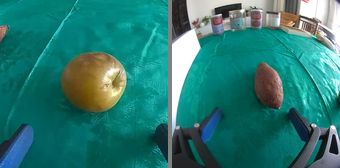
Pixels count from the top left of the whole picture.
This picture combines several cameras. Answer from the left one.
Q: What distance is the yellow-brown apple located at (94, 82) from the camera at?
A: 9.5 cm
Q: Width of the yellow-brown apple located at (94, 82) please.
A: 5.1 cm
